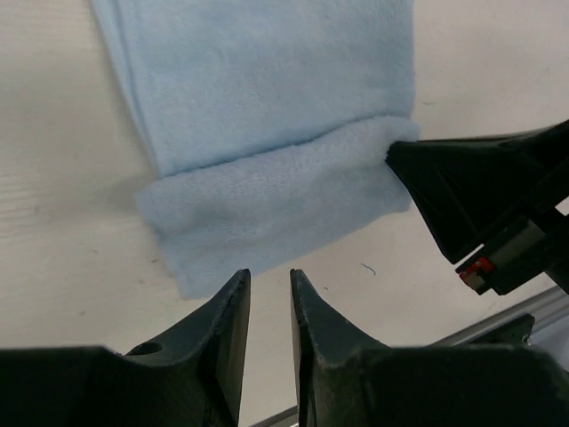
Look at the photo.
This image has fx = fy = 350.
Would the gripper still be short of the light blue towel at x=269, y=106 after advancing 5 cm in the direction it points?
Yep
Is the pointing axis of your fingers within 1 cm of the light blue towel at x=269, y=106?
Nope
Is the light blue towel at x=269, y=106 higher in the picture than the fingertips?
Yep
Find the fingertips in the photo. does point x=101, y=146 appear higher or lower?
Higher
